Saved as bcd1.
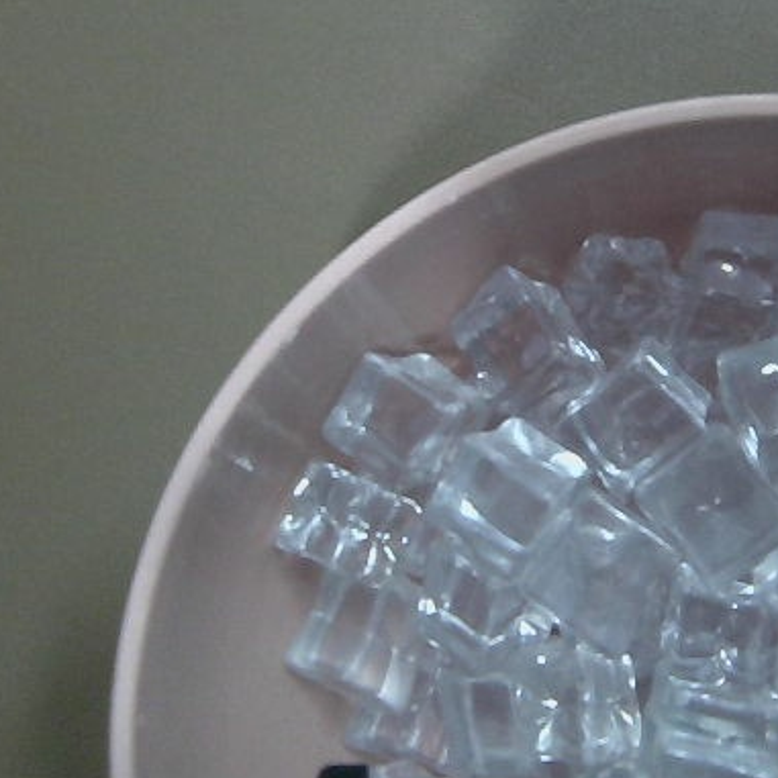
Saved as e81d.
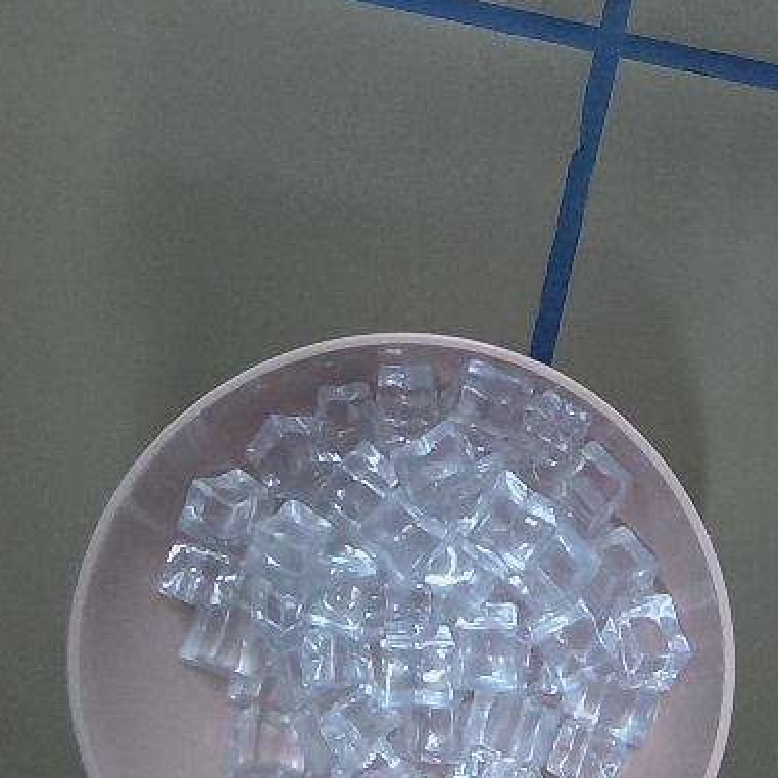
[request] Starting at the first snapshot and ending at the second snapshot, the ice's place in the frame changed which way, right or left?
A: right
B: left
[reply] B
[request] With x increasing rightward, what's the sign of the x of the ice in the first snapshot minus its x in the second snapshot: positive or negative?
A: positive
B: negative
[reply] A
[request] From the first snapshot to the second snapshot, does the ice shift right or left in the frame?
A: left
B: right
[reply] A
